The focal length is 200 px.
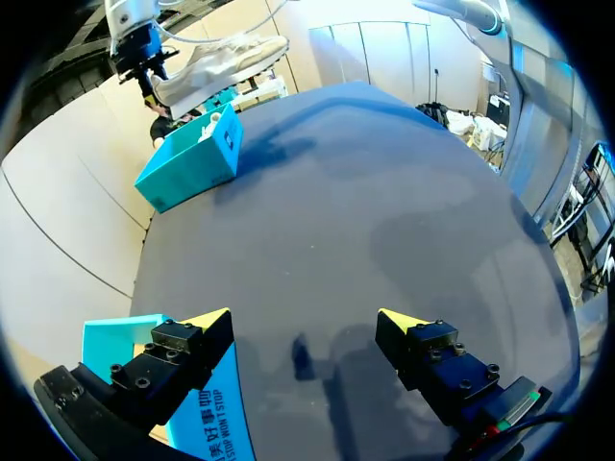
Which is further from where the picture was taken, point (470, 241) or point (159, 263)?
point (159, 263)

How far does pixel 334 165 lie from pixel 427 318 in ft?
1.176

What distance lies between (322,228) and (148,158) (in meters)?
2.655

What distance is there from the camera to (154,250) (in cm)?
44.3

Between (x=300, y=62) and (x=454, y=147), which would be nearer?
(x=454, y=147)

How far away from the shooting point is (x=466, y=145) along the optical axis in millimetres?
389

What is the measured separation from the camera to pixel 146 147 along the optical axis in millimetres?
1759

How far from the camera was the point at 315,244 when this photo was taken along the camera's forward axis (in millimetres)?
332

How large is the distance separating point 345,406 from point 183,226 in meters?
0.518

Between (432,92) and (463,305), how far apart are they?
266.3 centimetres

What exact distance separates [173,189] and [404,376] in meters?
0.627

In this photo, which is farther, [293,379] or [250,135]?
[250,135]

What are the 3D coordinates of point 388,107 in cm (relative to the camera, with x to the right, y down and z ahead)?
(29.9, -46.2, 58.0)

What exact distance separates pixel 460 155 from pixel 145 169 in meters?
0.914

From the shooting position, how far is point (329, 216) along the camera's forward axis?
35.9cm

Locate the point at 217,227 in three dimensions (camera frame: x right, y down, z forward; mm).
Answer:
(-193, -19, 419)

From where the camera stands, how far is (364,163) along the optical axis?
0.420m

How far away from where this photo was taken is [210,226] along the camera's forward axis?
0.427 meters

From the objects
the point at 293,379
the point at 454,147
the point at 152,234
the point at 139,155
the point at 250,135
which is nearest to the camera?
the point at 293,379

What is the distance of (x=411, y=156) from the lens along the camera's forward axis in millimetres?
403

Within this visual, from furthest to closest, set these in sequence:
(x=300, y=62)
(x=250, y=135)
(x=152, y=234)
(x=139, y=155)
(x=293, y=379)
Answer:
1. (x=139, y=155)
2. (x=300, y=62)
3. (x=250, y=135)
4. (x=152, y=234)
5. (x=293, y=379)

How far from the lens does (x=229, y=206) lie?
450 mm

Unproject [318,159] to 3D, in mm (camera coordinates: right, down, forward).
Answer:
(31, -182, 464)
